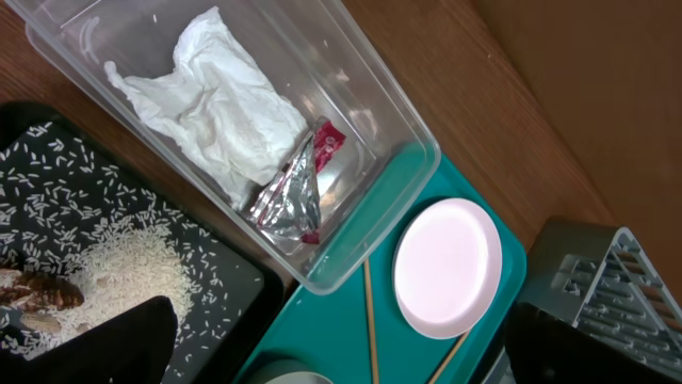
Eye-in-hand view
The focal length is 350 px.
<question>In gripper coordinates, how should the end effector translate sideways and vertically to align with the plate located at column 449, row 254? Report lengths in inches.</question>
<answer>Right by 5.8 inches, then down by 8.4 inches.</answer>
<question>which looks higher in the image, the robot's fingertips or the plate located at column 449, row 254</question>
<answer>The plate located at column 449, row 254.</answer>
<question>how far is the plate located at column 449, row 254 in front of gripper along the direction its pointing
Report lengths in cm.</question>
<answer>Around 32.0 centimeters.</answer>
